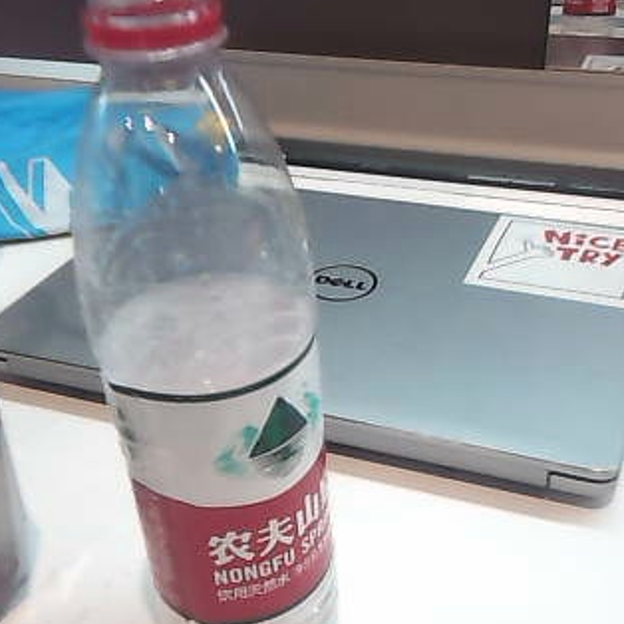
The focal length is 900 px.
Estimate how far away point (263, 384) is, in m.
0.236
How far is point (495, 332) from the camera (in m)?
0.443
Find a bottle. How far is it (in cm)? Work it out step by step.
Pixel: (189, 237)
Edge pixels: (88, 333), (313, 293)
Size in pixels = √((313 - 88)² + (333 - 293)²) = 229 px
Physical size ≈ 5.9 cm
Depth = focal length × physical size / size in pixels = 900 × 5.9 / 229 = 23.2 cm
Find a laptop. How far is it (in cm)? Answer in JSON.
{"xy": [481, 336], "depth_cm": 44.0}
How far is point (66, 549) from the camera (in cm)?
36.5
